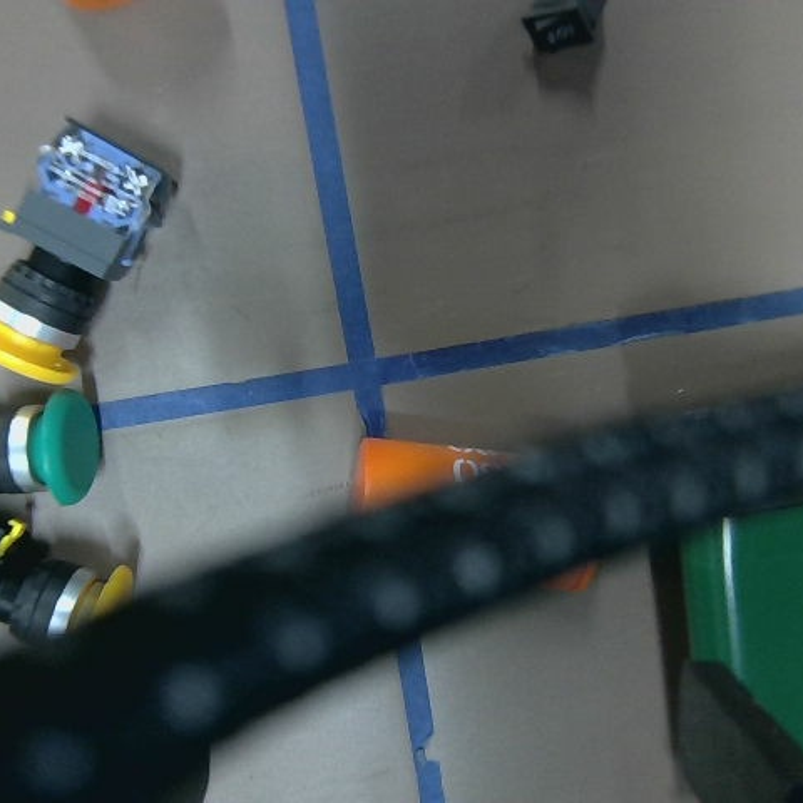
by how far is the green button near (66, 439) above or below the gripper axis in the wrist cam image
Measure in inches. Up 1.4 inches.
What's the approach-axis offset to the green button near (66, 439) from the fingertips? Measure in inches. Around 3.7 inches.
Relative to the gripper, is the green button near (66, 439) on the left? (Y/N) Y.
